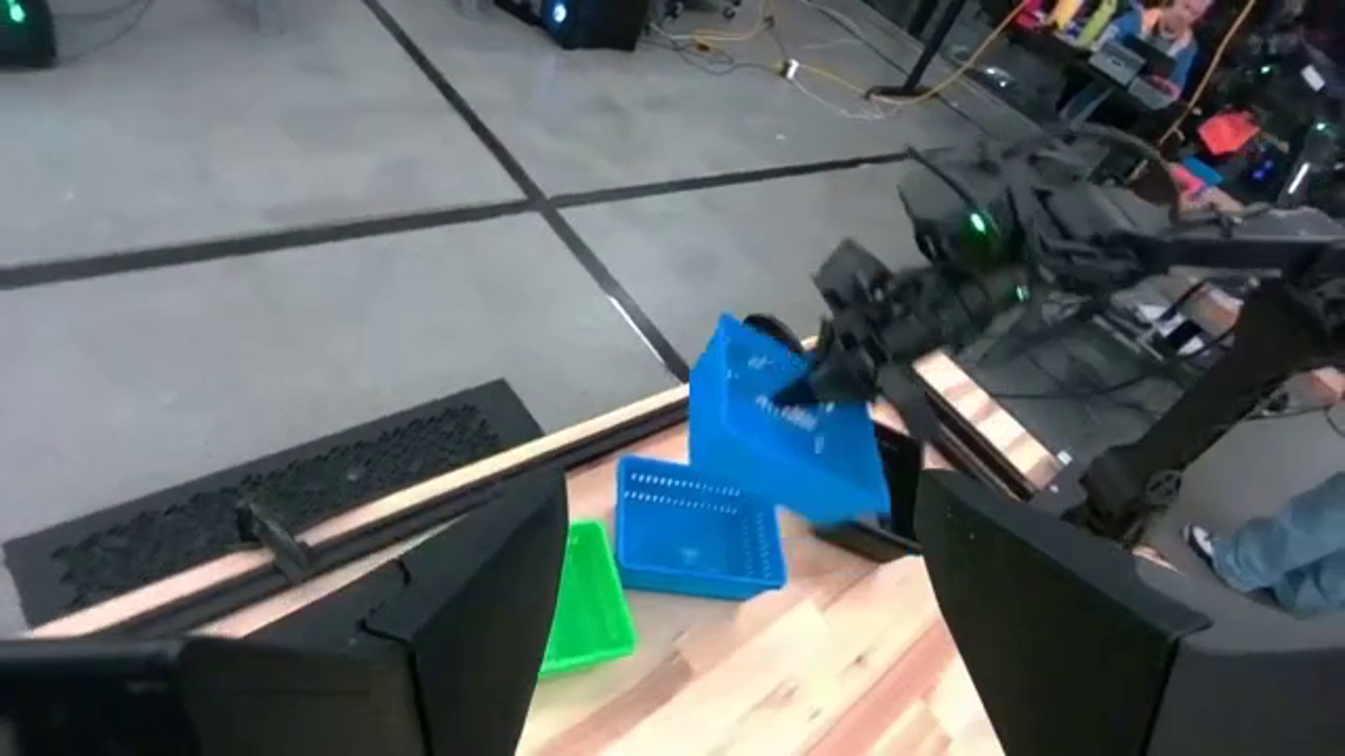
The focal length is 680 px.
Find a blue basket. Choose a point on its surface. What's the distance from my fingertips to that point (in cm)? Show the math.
Where the fingertips would meet: at (742, 503), depth ≈ 11.0 cm
Blue basket: at (698, 532), depth ≈ 66.5 cm
Ahead = object depth - fingertip depth = 66.5 - 11.0 = 55.5 cm
Right of the fingertips ≈ 0.9 cm
Down from the fingertips ≈ 12.5 cm
Straight-line distance = sqrt(ahead^2 + right^2 + down^2) = sqrt(55.5^2 + 0.9^2 + 12.5^2) = 56.9 cm
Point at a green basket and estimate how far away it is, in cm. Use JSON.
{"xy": [595, 639], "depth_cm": 56.0}
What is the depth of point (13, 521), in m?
1.236
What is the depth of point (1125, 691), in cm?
6.3
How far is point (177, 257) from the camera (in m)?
1.755
